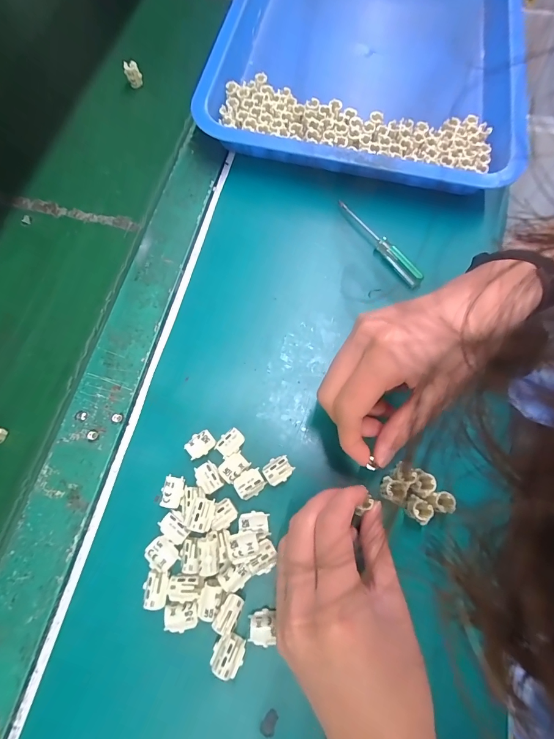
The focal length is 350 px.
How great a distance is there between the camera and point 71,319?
0.370 m

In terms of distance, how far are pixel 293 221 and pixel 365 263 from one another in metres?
0.090

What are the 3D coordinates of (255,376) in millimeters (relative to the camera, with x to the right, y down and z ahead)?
(-19, 6, 305)

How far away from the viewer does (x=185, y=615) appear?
233mm

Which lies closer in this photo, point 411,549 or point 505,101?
point 411,549

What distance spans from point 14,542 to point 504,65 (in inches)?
26.91

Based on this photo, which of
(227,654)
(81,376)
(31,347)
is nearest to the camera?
(227,654)

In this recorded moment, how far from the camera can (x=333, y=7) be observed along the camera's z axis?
527 millimetres

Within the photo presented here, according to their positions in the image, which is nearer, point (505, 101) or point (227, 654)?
point (227, 654)

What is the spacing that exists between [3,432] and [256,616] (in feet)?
0.781

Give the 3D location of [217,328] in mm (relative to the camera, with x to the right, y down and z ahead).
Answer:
(-54, -37, 318)

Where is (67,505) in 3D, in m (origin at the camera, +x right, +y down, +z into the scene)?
(-0.157, 0.102, 0.263)

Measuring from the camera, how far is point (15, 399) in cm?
33.6

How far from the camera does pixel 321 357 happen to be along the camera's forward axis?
31.2 centimetres

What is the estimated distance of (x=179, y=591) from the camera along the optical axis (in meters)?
0.237

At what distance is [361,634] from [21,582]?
232 millimetres

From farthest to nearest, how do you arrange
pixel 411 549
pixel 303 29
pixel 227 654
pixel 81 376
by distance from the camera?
pixel 303 29 → pixel 81 376 → pixel 411 549 → pixel 227 654

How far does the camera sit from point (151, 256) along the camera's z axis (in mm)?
337

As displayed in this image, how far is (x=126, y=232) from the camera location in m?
0.358

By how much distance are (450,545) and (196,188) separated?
0.394 metres

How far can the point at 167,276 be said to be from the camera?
0.333 meters

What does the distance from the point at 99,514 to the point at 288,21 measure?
0.738 meters
